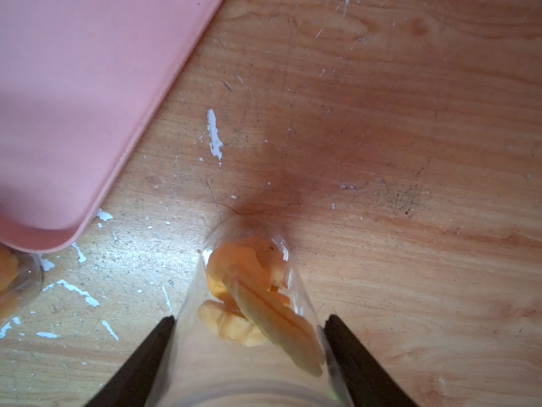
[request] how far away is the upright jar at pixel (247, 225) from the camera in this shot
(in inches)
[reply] roughly 6.2 in
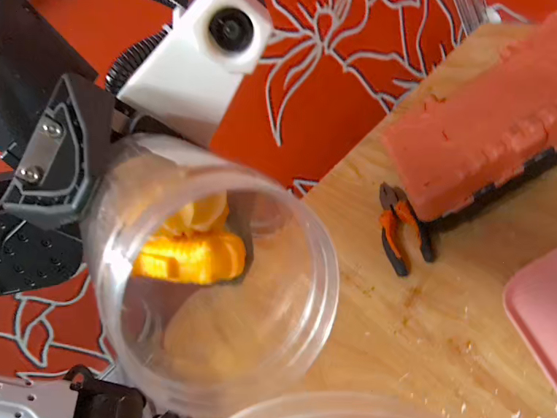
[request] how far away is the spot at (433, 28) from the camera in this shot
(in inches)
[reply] roughly 34.2 in
